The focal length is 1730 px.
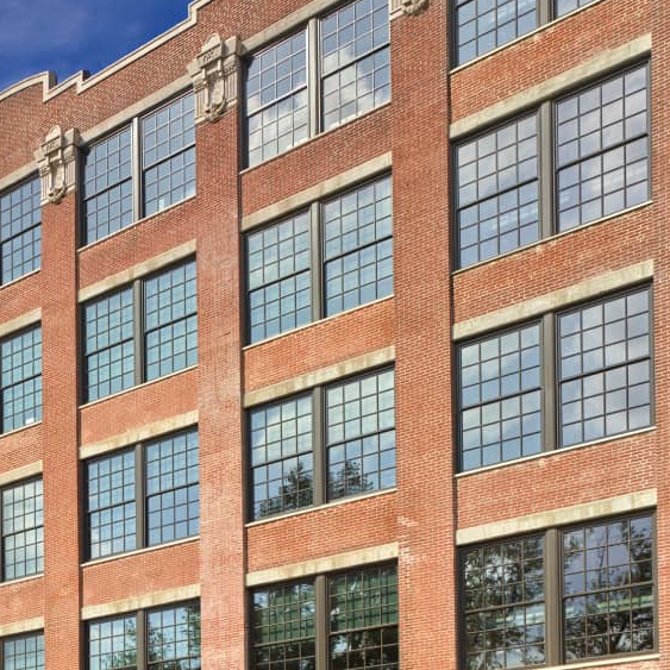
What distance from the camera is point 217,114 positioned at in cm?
3991

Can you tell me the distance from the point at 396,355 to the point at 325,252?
3.56m

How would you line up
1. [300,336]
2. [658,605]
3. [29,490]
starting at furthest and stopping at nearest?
[29,490], [300,336], [658,605]

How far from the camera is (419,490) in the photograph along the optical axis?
111ft

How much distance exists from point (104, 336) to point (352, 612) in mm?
11529

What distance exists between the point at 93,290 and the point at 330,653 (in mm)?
12475

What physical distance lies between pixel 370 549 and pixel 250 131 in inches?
412

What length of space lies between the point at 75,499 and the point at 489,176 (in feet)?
49.4

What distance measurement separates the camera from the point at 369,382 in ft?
117

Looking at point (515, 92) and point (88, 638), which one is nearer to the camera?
point (515, 92)

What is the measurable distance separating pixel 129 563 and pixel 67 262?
8.24m

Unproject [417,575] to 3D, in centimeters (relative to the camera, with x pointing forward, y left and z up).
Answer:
(3364, -159, -466)

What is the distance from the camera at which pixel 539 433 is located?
31942 millimetres

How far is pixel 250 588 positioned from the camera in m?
37.6

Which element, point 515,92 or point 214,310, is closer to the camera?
point 515,92

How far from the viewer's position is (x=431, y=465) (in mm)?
33592

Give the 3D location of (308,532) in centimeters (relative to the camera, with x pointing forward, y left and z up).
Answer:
(3620, 55, -414)

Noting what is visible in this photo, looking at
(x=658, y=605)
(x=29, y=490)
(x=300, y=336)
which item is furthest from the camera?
(x=29, y=490)

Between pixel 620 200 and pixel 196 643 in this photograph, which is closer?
pixel 620 200

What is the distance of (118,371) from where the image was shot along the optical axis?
139 ft

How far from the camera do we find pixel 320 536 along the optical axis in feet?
118

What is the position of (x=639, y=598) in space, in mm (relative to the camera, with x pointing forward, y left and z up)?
(29916, -5218, -4511)

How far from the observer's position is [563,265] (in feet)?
105
